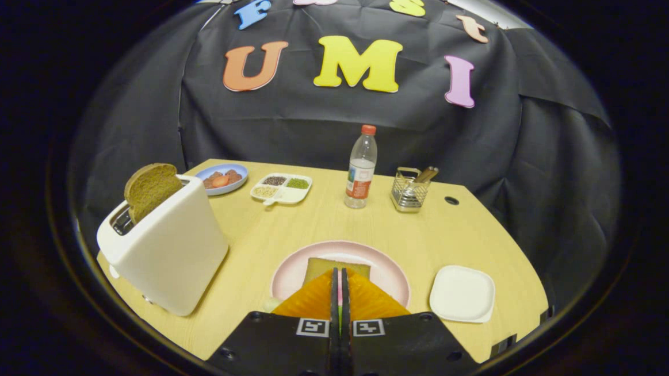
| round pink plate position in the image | (389, 265) |
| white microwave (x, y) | Can't see any white microwave. |
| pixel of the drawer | Not in view. |
